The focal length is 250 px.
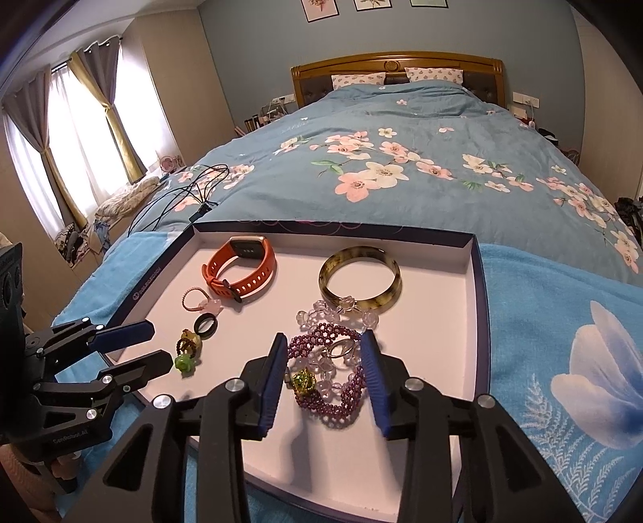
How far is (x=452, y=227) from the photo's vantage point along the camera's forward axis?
0.313m

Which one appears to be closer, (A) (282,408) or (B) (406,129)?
(A) (282,408)

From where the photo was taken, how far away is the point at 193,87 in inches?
66.17

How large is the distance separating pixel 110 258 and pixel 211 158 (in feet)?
2.804

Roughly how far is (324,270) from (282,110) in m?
2.487

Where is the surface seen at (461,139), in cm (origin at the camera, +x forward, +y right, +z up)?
(65.2, 47.9, 47.8)

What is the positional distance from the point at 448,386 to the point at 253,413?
0.109 m

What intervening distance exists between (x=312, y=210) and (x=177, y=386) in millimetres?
332

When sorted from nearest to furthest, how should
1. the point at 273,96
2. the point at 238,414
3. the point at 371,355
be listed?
1. the point at 238,414
2. the point at 371,355
3. the point at 273,96

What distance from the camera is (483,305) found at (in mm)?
120

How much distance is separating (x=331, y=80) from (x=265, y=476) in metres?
2.264

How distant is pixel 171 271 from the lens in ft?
0.799

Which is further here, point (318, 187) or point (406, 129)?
point (406, 129)

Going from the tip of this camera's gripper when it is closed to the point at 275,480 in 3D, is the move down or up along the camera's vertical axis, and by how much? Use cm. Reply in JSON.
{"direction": "down", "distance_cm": 7.4}

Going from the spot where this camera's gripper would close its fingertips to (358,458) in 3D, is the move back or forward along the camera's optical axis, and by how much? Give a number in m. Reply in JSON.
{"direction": "back", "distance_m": 0.026}

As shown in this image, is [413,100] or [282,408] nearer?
[282,408]

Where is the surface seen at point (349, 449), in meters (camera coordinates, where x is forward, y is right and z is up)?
(0.108, 0.014, -0.090)

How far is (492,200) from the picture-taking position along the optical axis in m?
0.353

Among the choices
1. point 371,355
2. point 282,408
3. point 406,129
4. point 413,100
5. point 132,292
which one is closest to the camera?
point 371,355

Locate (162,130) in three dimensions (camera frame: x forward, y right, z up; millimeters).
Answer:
(1704, -1568, 1446)

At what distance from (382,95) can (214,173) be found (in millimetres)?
1216

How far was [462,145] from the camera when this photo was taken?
616 mm

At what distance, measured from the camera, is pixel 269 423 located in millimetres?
70

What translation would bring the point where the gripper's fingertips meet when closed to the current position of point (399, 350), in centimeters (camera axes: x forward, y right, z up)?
(1.3, 4.6, -0.7)

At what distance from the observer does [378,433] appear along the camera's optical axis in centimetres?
11.1

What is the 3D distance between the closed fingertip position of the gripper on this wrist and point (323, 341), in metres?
0.020

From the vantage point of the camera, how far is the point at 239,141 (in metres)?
1.085
